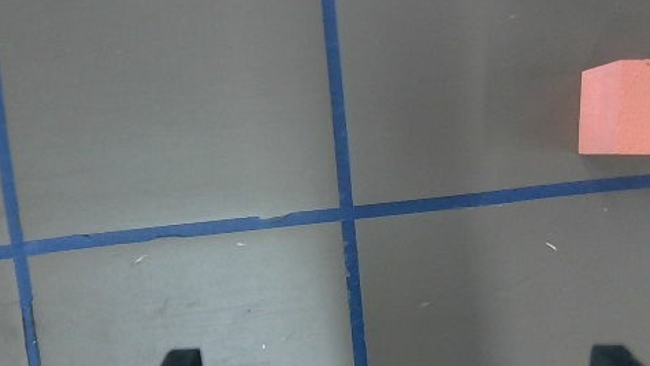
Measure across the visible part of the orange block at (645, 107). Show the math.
Physical size ≈ 5.8 cm
Edges: (645, 61), (645, 154)
Size in pixels = 154 − 61 = 93 px
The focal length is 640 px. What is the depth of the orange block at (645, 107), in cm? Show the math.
Depth = focal length × physical size / size in pixels = 640 × 5.8 / 93 = 39.9 cm
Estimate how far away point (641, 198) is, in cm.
46.9
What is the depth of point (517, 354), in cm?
47.7
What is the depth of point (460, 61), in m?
0.456
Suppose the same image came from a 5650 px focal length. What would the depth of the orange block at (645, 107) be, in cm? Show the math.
Depth = focal length × physical size / size in pixels = 5650 × 5.8 / 93 = 352.4 cm
